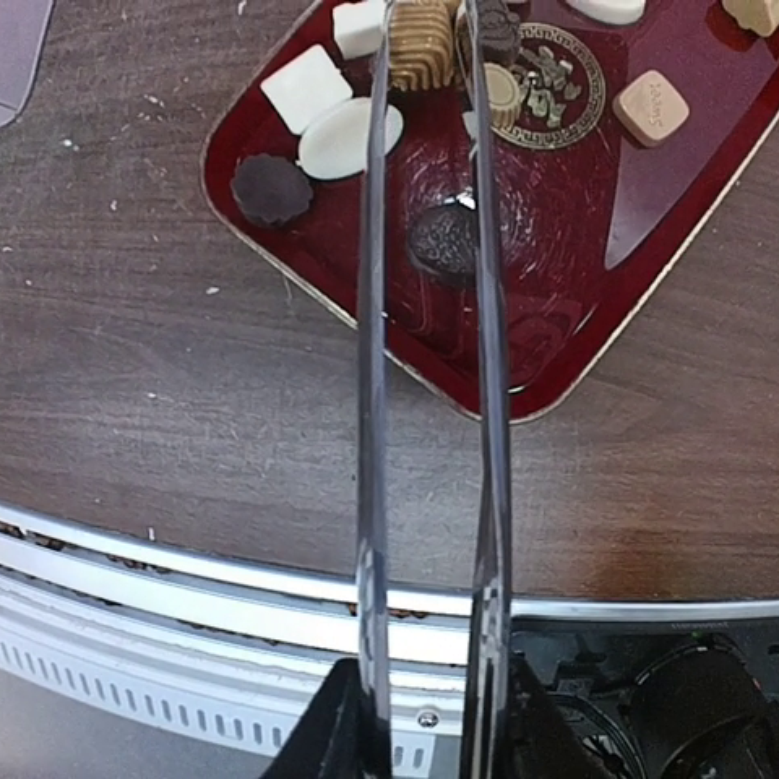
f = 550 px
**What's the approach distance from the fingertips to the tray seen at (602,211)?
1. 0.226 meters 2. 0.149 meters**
2.

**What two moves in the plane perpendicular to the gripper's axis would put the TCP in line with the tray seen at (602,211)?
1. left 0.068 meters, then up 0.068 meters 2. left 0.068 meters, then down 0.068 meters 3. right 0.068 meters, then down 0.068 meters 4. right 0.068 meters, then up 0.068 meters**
4.

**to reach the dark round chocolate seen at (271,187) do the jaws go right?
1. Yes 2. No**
2.

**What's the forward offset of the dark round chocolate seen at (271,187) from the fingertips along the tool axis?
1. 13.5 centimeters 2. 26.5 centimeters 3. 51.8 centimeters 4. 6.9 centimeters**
1.

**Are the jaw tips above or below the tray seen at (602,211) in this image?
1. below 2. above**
1.

